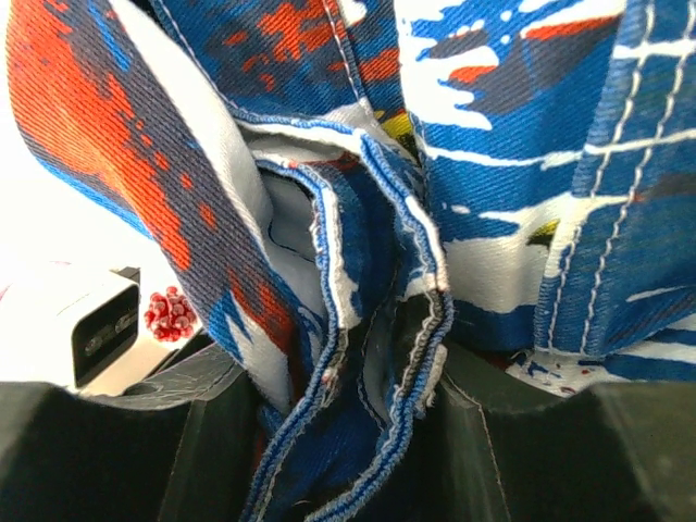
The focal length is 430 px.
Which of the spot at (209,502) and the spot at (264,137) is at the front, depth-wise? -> spot at (209,502)
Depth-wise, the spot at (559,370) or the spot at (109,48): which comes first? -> spot at (109,48)
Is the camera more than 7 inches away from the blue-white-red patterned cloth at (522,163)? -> Nope
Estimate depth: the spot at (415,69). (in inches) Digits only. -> 3.3
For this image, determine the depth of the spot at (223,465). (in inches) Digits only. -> 2.9
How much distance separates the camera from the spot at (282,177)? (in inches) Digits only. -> 3.6
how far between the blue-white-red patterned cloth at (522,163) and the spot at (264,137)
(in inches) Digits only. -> 2.2
